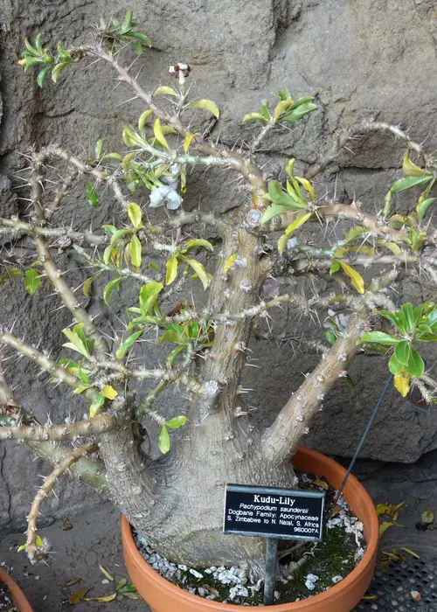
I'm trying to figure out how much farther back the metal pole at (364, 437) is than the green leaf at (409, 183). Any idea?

18.7 cm

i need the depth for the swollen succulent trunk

114.2 cm

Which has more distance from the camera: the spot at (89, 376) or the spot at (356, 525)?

The spot at (356, 525)

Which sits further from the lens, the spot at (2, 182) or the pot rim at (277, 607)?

The spot at (2, 182)

